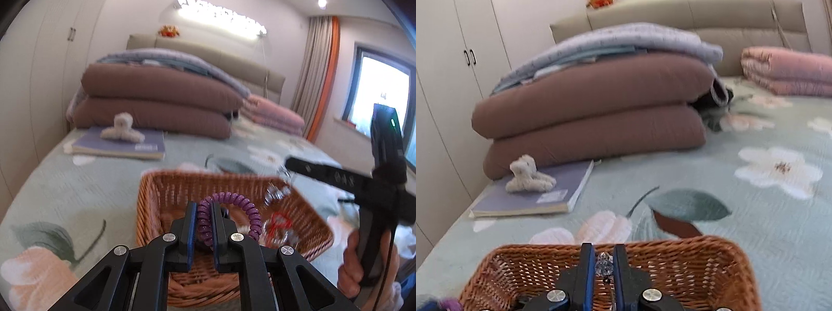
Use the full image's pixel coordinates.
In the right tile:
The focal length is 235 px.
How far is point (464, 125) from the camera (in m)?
1.270
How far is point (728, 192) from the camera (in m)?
0.353
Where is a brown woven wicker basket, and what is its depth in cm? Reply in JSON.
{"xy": [726, 261], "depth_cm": 18.4}
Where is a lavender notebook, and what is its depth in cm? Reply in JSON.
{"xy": [547, 196], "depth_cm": 45.6}
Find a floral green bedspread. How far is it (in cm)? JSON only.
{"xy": [795, 242], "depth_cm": 22.4}
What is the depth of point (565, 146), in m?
0.549
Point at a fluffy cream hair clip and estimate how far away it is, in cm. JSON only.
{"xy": [528, 175], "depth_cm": 48.0}
